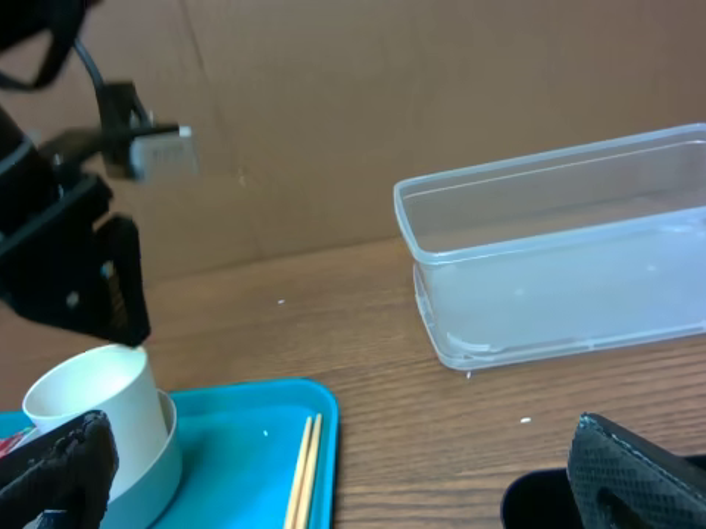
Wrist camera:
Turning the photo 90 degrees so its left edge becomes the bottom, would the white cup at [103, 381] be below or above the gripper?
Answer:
Below
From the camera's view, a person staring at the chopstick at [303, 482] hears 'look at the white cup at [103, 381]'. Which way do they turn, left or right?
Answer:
Left
